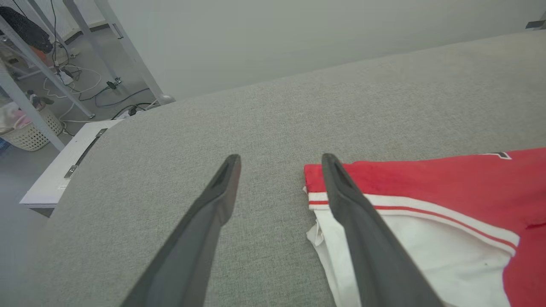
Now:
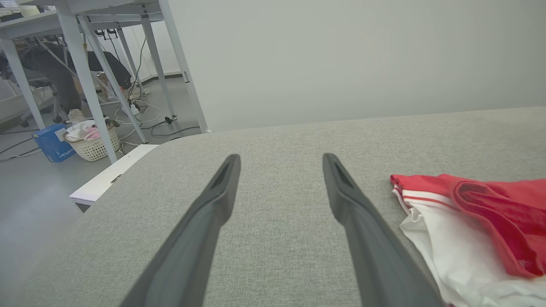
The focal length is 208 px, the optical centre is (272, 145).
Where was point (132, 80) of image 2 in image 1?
[51, 40]
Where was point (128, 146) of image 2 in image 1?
[73, 125]
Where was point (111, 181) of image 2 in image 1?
[65, 176]
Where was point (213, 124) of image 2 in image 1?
[168, 87]
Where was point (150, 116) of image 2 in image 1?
[88, 83]
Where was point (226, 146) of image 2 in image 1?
[195, 123]
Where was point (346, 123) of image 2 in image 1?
[333, 72]
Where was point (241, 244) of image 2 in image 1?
[250, 259]
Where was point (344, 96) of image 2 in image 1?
[319, 35]
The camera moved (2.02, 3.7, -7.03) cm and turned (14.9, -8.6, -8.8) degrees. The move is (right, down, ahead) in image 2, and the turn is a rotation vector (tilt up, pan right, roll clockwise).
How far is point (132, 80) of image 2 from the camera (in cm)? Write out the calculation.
Match in image 1: (51, 40)
Lens distortion: too large to triangulate
Depth ≈ 258.9 cm
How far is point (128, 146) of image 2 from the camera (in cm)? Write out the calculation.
Match in image 1: (73, 125)
Lens distortion: too large to triangulate
Depth ≈ 131.3 cm
